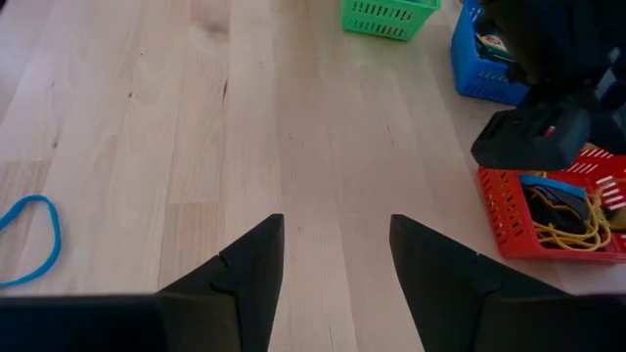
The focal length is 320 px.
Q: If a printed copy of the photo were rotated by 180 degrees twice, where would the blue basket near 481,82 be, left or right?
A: right
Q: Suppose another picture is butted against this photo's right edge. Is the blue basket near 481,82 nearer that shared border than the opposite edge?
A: yes
